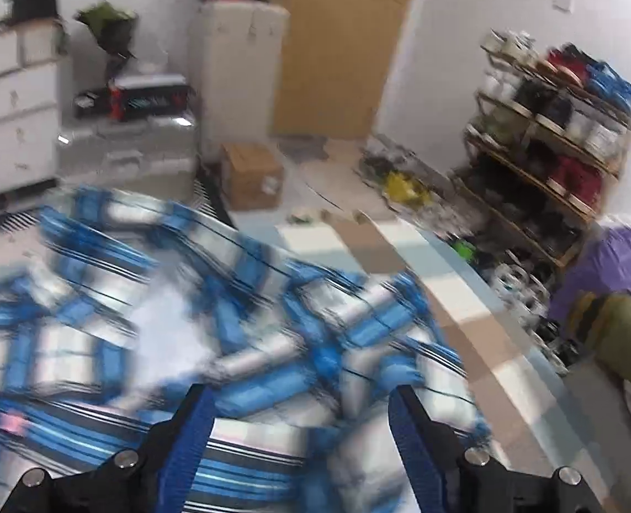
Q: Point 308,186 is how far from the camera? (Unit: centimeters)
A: around 145.5 centimeters
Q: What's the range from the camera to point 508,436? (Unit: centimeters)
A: around 25.0 centimeters
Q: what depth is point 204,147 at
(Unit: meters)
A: around 1.135 meters
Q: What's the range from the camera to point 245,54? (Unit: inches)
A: around 45.8 inches
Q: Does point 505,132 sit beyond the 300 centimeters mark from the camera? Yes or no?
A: no
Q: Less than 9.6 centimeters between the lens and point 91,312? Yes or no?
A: no
